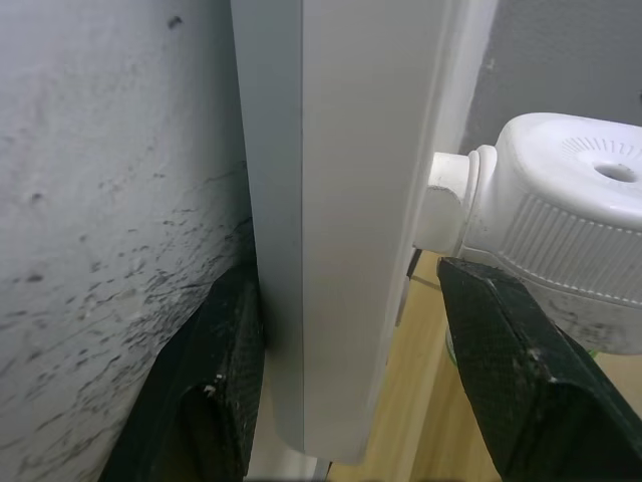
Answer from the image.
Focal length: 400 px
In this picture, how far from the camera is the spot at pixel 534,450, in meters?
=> 0.062 meters
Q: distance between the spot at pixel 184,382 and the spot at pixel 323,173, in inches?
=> 1.5 inches
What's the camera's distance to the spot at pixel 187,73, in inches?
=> 2.5 inches
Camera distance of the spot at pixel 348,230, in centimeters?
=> 6.9 centimeters
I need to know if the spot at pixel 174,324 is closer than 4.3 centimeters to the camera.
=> no
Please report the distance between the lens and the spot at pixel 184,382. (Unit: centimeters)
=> 6.1 centimeters
